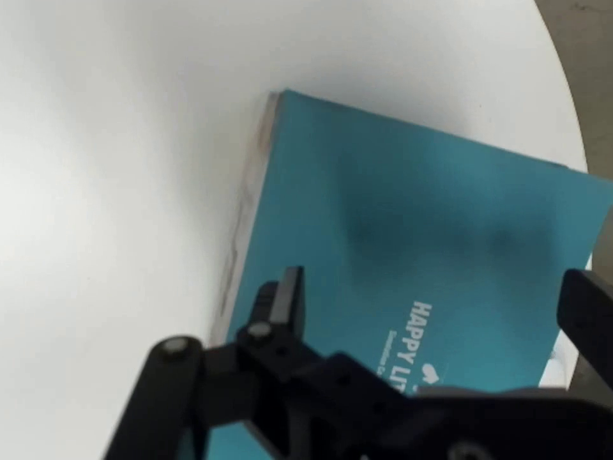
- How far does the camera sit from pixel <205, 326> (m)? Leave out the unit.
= 0.395
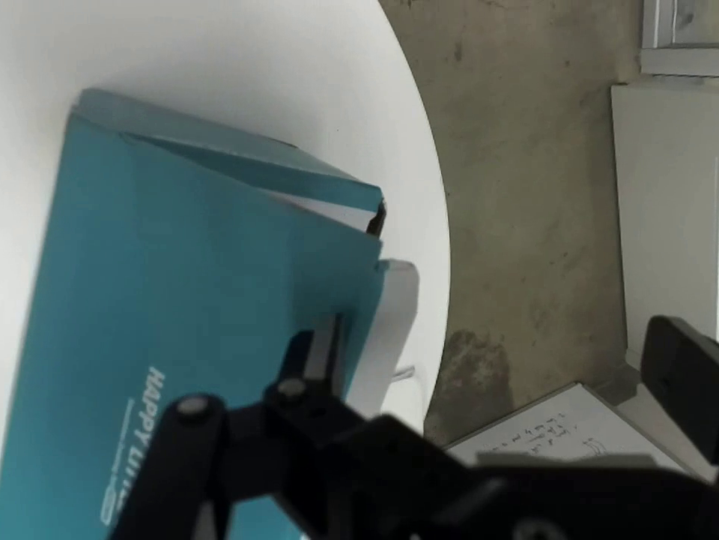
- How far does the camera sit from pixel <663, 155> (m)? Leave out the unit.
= 1.342
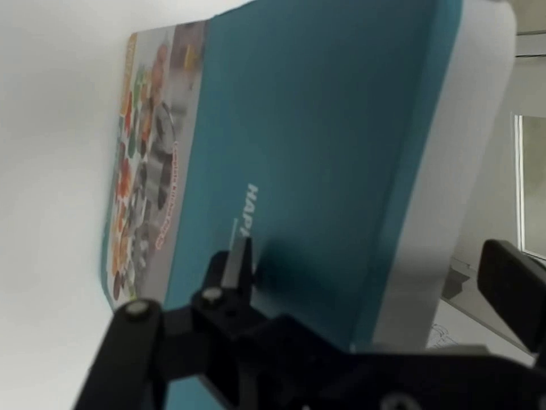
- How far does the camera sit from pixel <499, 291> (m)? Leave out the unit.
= 0.144
